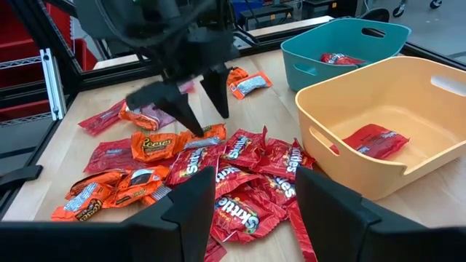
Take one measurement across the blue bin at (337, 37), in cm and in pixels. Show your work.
True size ~ 21.8 cm
Opposite edges: (285, 66), (398, 25)
Size in the image = sqrt((398 - 285)**2 + (66 - 25)**2) = 120 px
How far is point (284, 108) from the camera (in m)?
0.408
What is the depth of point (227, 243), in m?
0.240
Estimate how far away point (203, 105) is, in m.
0.448
